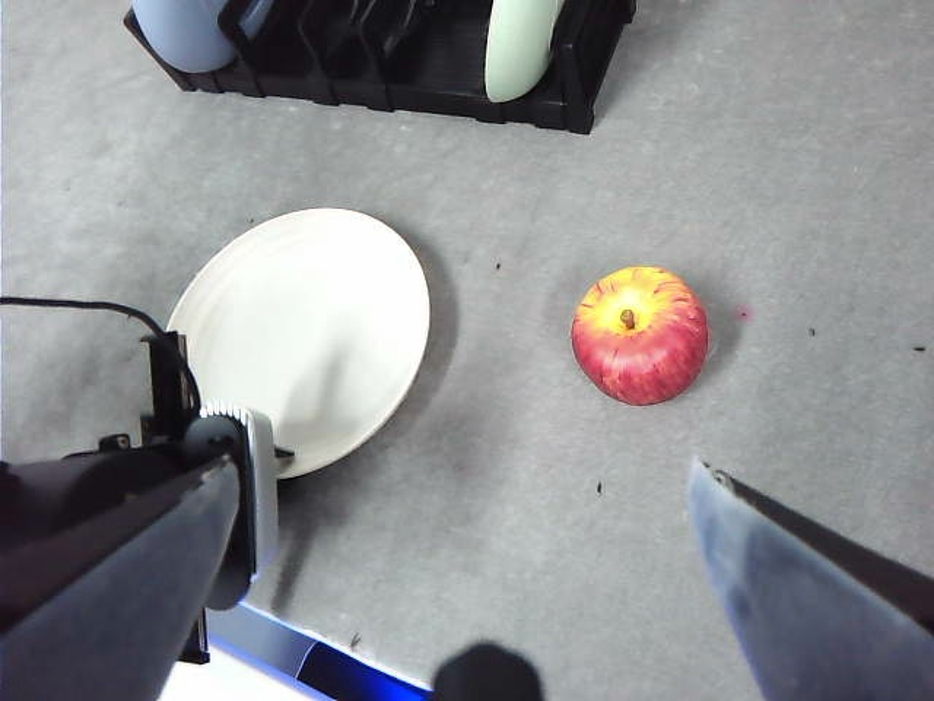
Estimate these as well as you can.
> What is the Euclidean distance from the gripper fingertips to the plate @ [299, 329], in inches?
Something like 14.4 inches.
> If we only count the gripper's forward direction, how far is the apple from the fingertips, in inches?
Something like 7.8 inches.
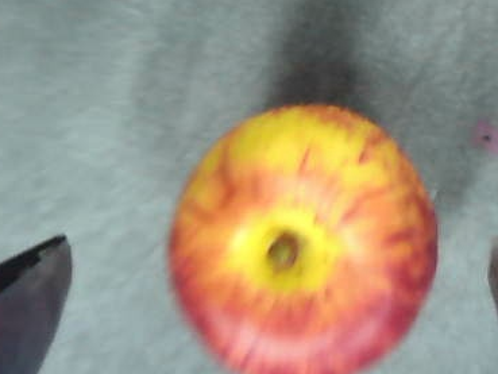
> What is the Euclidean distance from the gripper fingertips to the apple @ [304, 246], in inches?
Something like 0.5 inches.
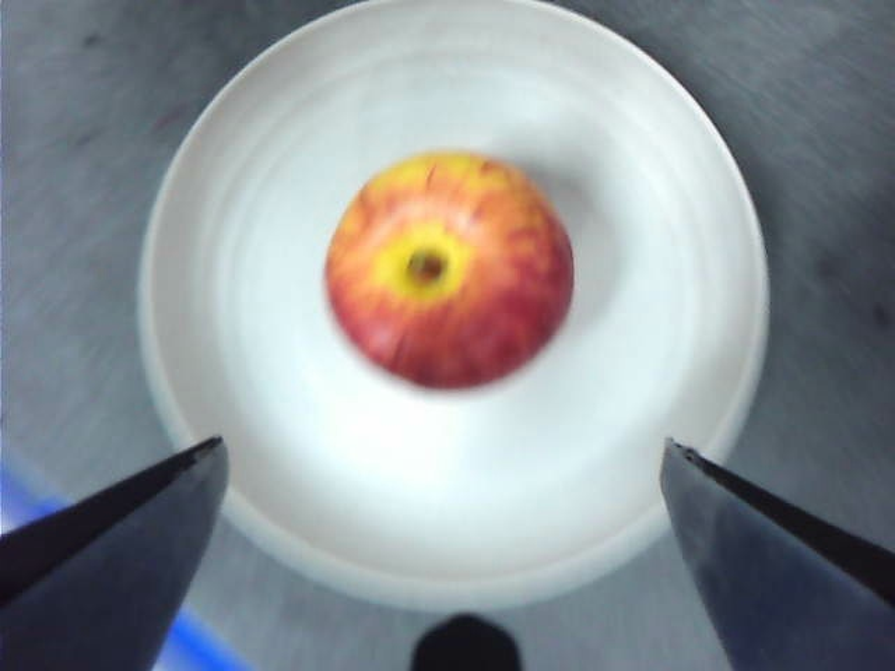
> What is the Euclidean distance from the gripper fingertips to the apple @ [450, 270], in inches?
Something like 2.0 inches.
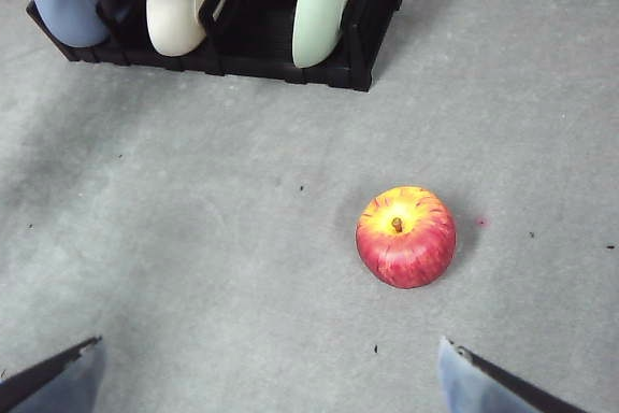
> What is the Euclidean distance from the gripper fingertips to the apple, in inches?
Something like 8.8 inches.
